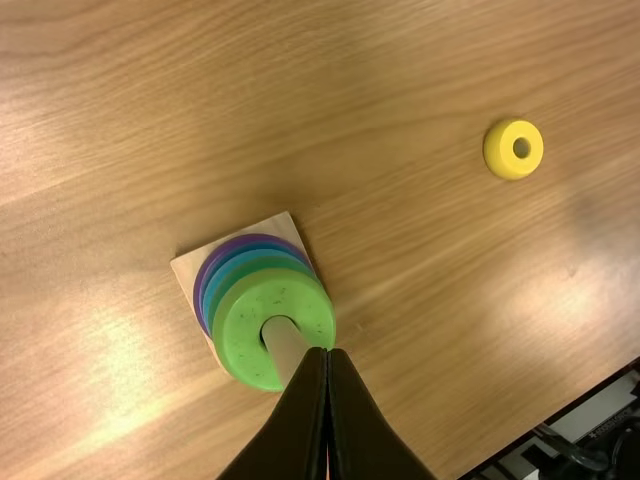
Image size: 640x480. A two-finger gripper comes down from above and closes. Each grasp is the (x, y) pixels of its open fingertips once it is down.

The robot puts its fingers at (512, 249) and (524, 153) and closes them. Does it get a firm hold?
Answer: No

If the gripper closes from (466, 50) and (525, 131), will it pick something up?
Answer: No

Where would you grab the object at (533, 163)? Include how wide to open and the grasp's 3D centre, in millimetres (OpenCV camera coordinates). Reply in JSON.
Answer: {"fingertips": [[498, 109], [513, 192]], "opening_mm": 71, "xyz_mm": [154, -73, 327]}

